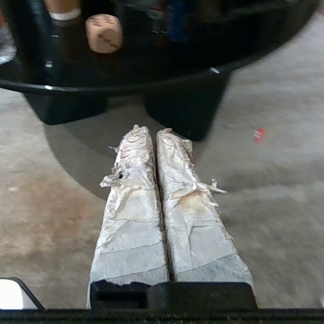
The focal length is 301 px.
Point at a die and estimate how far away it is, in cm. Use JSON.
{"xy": [104, 32], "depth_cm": 50.5}
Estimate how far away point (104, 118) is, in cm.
105.2
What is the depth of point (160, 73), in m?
0.485
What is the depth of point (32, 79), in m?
0.503
